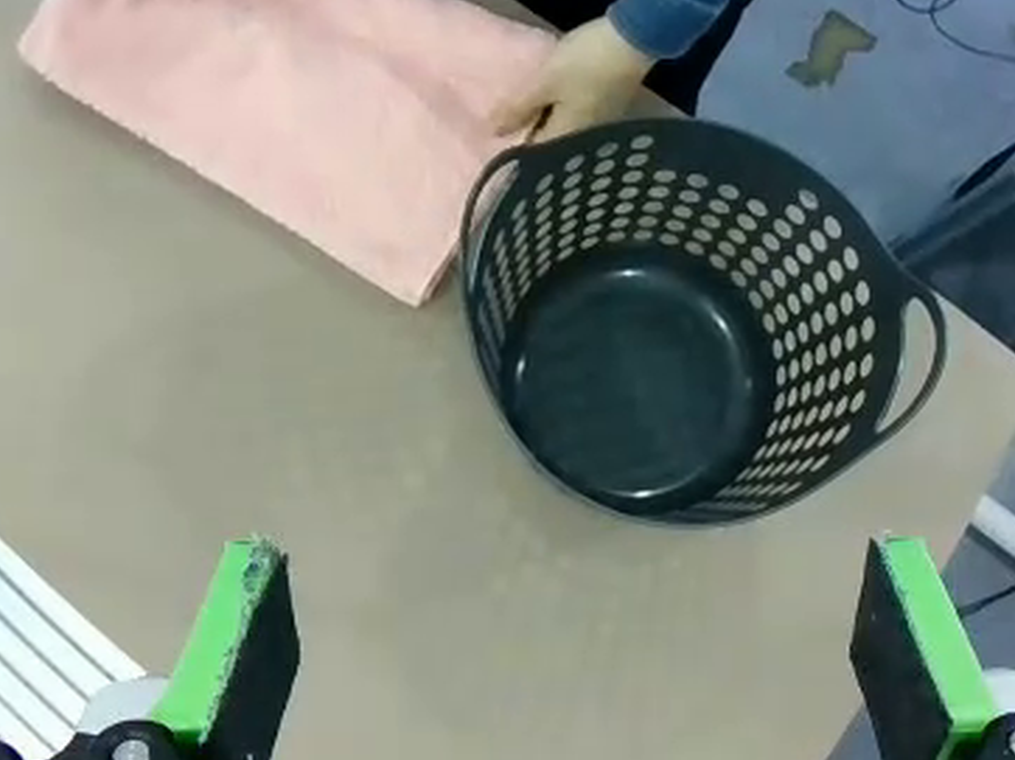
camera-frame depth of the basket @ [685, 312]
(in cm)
~76 cm
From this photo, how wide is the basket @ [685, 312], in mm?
~258 mm
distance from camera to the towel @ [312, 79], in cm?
~76 cm
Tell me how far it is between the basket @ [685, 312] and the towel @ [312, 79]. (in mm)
~338 mm
